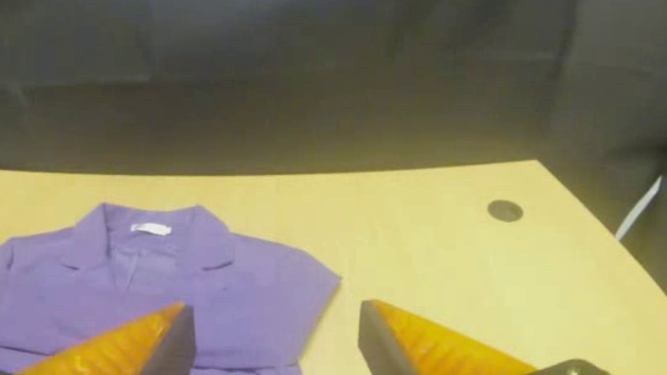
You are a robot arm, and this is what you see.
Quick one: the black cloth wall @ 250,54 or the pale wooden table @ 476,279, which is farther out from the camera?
The black cloth wall
